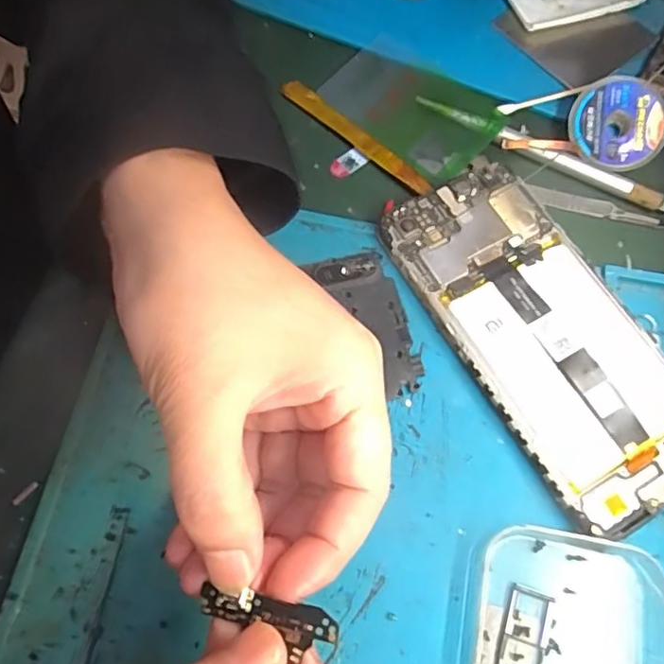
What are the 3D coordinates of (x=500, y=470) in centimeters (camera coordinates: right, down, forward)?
(6.6, 5.5, 22.2)

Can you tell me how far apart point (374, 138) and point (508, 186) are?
71 mm

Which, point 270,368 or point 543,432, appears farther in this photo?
point 543,432

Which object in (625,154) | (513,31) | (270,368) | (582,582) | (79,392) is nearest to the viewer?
(270,368)

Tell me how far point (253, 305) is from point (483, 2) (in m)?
0.263

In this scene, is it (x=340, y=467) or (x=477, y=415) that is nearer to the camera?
(x=340, y=467)

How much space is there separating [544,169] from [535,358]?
0.348ft

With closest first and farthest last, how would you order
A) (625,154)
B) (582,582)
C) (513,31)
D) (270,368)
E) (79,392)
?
(270,368), (582,582), (79,392), (625,154), (513,31)

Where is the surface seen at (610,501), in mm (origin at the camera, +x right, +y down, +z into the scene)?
(106, 64, 213)

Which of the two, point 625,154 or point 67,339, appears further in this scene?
point 625,154

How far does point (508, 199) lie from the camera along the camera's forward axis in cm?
26.2

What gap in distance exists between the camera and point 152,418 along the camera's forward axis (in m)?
0.225

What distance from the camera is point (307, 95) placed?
0.291 m

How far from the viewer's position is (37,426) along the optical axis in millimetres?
225

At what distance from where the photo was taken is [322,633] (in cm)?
15.3

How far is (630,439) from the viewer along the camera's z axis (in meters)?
0.217

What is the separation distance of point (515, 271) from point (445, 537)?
11.5 centimetres

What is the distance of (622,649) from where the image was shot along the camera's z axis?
0.198 meters

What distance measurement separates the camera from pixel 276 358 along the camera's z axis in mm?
167

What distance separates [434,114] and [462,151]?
0.087 feet

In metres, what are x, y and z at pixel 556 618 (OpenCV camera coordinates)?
(0.080, 0.102, 0.199)

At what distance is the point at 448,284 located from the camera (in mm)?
244

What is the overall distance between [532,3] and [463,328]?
8.27 inches
